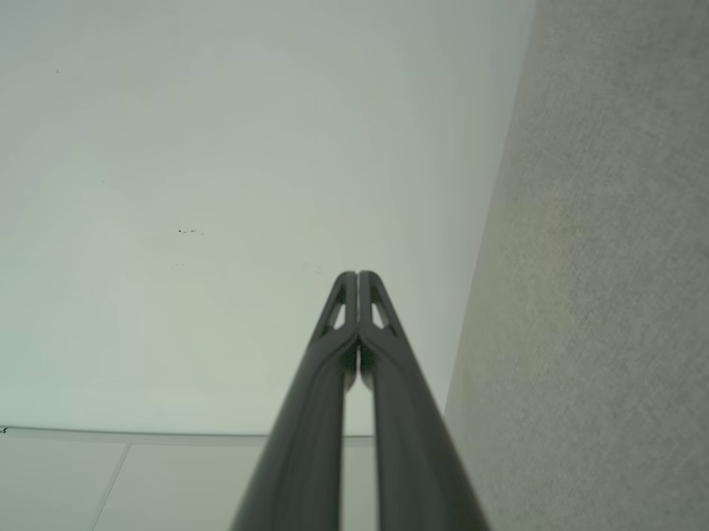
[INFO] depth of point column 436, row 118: 20.9 inches
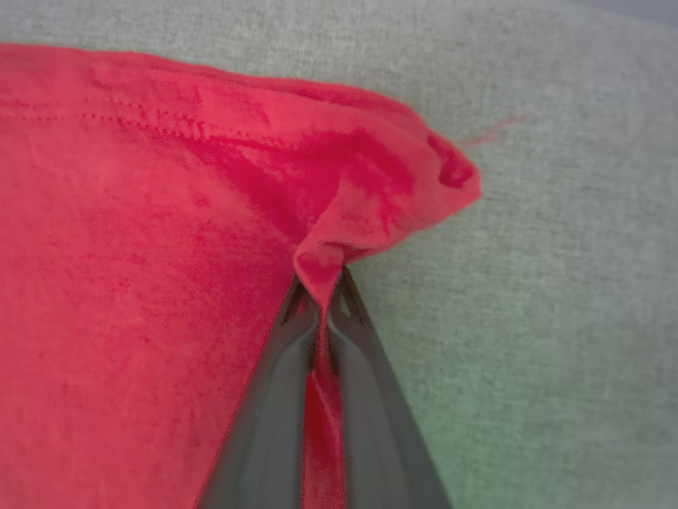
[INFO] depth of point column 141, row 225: 3.8 inches
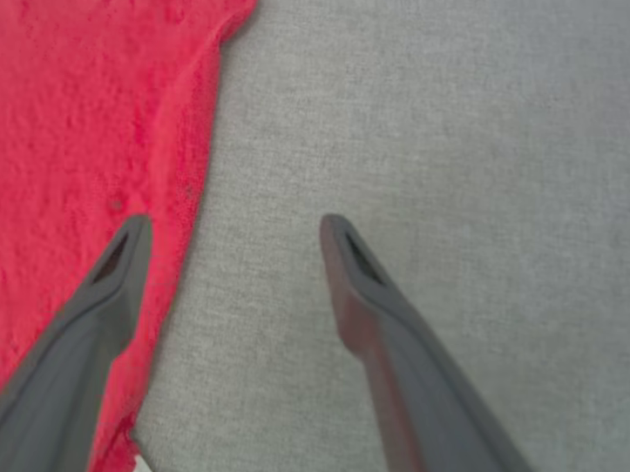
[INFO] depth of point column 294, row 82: 9.0 inches
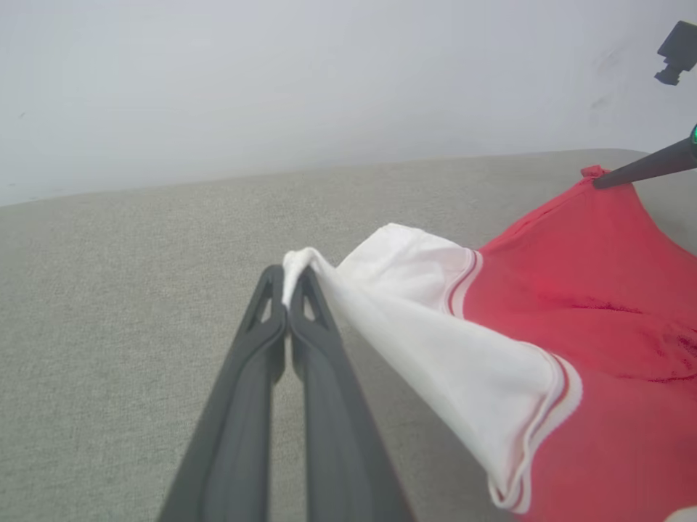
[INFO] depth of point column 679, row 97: 32.9 inches
